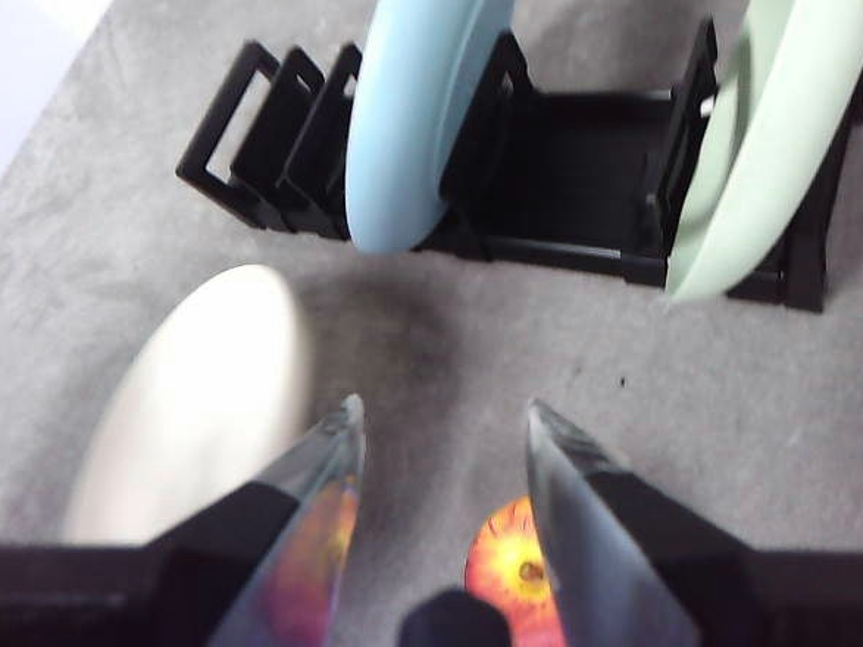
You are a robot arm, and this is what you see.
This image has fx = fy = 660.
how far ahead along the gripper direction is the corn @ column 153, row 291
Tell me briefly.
I'd need a view that shows the corn, and this one doesn't.
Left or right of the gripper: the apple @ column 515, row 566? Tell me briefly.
My answer: right.
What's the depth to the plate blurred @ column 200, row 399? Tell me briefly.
Approximately 409 millimeters.
